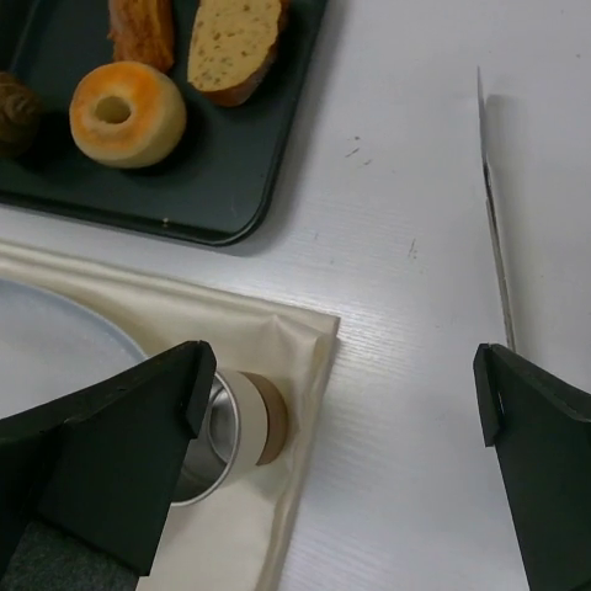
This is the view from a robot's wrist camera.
- Which is farther from the gripper's fingertips, the black tray located at (206,196) or the bread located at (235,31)?
= bread
- If the robot picked up the bread, which horizontal direction would it need to carry it to reach the plate located at (31,347)?
= left
- Direction in the image for moving the bread to the plate located at (31,347)? Answer up or down.
= down
